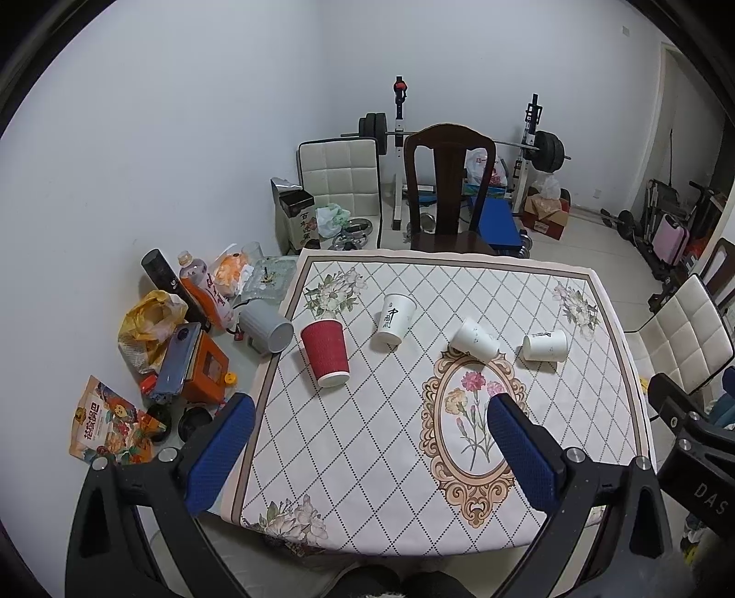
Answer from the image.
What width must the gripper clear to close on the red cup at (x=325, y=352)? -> Approximately 0.075 metres
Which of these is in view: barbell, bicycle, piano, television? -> Barbell
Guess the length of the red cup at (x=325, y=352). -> Approximately 0.128 metres
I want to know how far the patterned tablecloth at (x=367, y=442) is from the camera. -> Approximately 0.462 metres
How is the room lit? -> Fairly evenly, with soft light
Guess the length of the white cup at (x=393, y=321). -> Approximately 0.105 metres
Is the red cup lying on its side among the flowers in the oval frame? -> No, the red cup is away from the oval frame.
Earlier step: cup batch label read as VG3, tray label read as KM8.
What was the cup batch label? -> VG3
